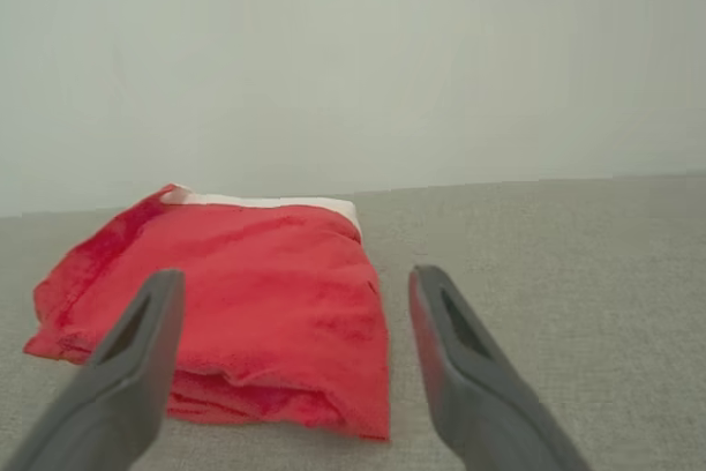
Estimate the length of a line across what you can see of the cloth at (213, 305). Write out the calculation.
Actual span: about 17.1 cm
Edge pixels: (35, 288), (384, 322)
Span in the image = sqrt((384 - 35)^2 + (322 - 288)^2) = 351 px
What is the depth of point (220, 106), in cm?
64.4
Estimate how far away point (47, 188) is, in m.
0.751
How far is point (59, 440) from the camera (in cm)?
7.3
